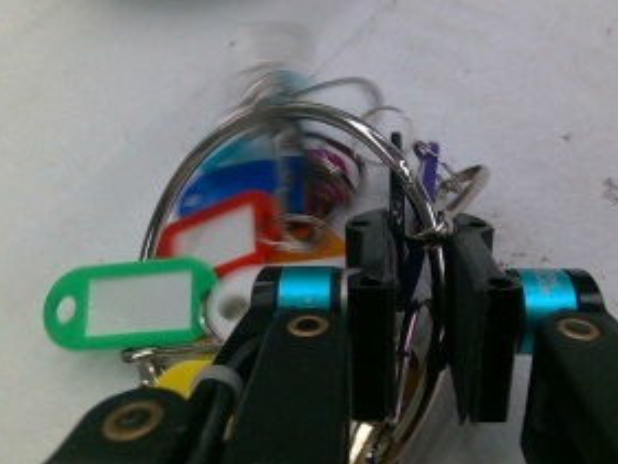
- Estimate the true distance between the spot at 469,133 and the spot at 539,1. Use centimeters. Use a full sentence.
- The actual distance between the spot at 469,133 and the spot at 539,1 is close to 5.7 cm.
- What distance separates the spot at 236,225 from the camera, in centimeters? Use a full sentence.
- From the viewpoint of this photo, the spot at 236,225 is 12.5 cm away.
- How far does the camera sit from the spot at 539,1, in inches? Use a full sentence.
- The z-distance from the camera to the spot at 539,1 is 5.8 in.
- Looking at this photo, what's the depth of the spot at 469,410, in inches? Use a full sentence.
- The spot at 469,410 has a depth from the camera of 3.0 in.
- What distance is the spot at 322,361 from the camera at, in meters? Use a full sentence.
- The camera sees the spot at 322,361 at a depth of 0.061 m.
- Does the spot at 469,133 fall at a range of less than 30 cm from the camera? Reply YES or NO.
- YES
